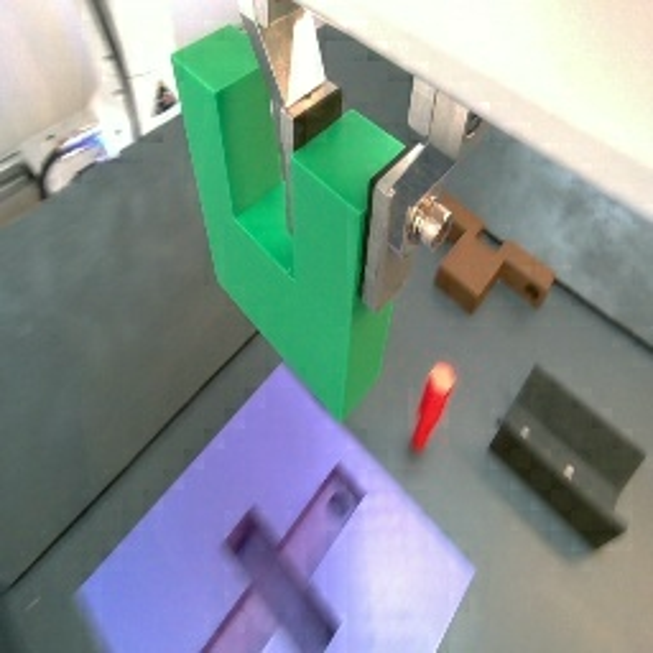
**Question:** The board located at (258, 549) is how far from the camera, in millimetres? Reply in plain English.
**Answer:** Roughly 368 millimeters.

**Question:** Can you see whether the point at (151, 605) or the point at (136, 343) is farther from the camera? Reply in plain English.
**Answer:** The point at (136, 343), it's more distant.

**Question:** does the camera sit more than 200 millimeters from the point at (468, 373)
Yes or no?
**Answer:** yes

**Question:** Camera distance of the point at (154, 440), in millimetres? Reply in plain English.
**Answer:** Close to 433 millimeters.

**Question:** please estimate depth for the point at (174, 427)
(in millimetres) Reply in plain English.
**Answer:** It's 441 millimeters away.

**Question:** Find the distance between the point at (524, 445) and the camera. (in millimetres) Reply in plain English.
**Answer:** 389 millimeters.

